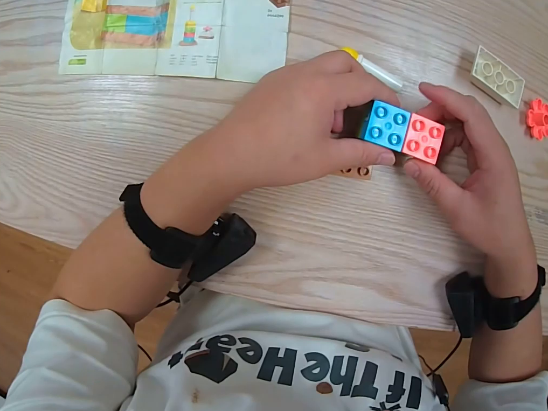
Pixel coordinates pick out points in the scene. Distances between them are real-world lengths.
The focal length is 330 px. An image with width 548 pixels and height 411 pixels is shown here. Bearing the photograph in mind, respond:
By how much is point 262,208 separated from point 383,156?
0.393 feet

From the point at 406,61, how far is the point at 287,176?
16.4 cm

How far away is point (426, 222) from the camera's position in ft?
0.99

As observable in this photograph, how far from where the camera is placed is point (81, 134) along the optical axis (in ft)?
0.96

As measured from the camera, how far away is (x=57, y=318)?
230 millimetres

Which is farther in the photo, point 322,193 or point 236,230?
point 322,193

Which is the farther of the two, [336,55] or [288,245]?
[288,245]

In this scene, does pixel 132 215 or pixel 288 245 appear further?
pixel 288 245

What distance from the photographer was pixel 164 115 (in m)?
0.29

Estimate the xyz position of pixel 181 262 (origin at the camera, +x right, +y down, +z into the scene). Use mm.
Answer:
(-72, 46, 254)

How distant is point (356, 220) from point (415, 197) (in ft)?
0.21

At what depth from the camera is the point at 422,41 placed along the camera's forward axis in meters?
0.26

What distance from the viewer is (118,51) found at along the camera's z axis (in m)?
0.27

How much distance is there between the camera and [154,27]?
262 millimetres

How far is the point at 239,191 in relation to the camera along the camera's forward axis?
0.22 m

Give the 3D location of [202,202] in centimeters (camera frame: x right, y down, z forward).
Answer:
(-4.9, -0.2, 22.4)

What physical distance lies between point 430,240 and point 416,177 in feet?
0.28

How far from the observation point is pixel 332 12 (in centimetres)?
25.7

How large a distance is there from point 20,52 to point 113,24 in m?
0.13

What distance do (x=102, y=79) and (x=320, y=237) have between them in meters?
0.26

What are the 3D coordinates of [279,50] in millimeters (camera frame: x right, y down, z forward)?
(9, -133, 267)
